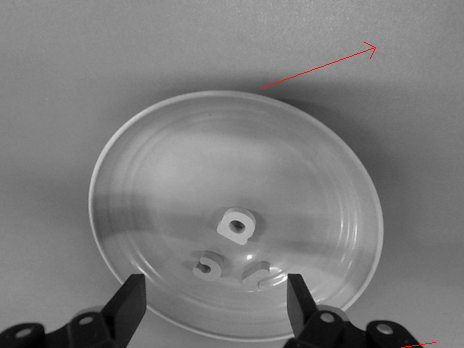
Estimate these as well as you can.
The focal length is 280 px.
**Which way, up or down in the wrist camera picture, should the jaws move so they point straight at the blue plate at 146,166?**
up

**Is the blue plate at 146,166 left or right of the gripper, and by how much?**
5.2 cm left

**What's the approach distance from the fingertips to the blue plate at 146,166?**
3.9 cm

